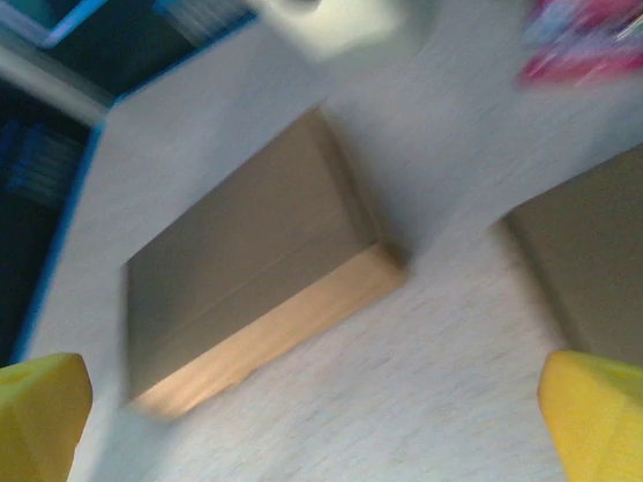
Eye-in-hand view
If the gripper were to line up with the box at [279, 253], would it shift left or right?
=> The answer is left.
How far past the fingertips, in the pointing direction, is the box at [279, 253] in mm?
=> Around 232 millimetres to go.
